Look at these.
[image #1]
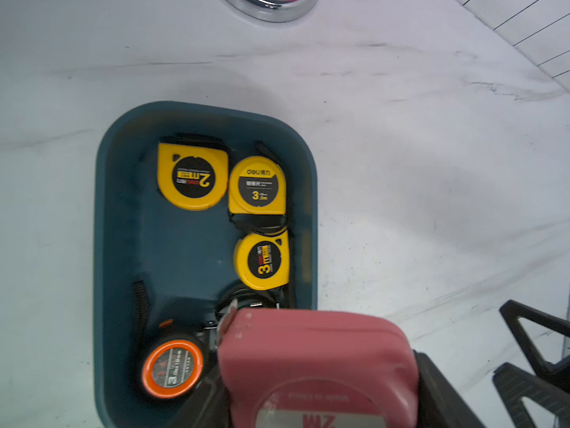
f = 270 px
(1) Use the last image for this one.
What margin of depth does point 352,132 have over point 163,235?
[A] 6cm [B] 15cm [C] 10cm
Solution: [A] 6cm
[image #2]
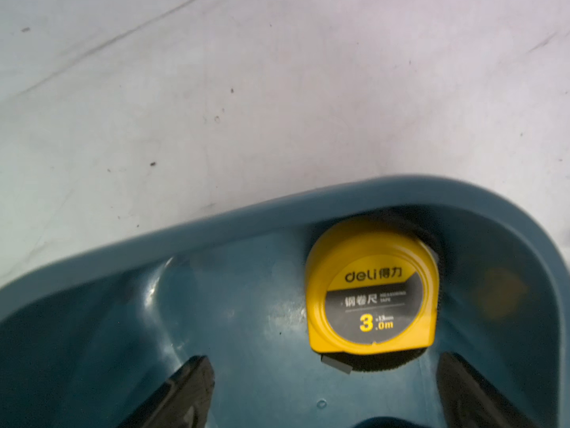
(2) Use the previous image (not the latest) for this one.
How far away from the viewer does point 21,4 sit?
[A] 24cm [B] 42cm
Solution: [A] 24cm
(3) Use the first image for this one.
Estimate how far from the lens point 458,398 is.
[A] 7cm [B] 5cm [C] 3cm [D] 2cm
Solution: [A] 7cm
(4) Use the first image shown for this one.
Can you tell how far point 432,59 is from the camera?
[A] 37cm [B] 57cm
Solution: [A] 37cm
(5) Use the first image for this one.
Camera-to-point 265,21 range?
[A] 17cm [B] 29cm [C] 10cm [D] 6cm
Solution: [B] 29cm
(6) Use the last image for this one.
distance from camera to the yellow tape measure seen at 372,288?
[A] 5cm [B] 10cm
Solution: [B] 10cm
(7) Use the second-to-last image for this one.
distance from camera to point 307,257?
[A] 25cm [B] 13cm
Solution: [A] 25cm
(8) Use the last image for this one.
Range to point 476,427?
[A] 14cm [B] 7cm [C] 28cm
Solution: [B] 7cm
